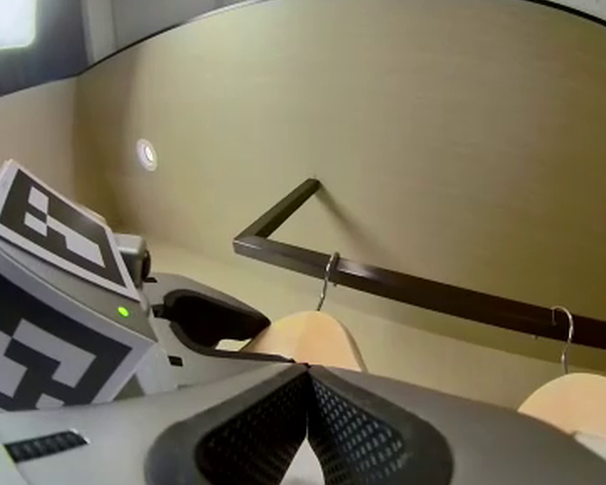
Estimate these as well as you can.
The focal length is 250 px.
Out of the surface at 446,427 and the surface at 233,370, the one further from the camera is the surface at 233,370.
Out of the surface at 338,460 and the surface at 288,201, the one further from the camera is the surface at 288,201.
Out of the surface at 387,189 and the surface at 313,388, the one further from the camera is the surface at 387,189.
From the lens, the surface at 513,209 is about 293 mm away.
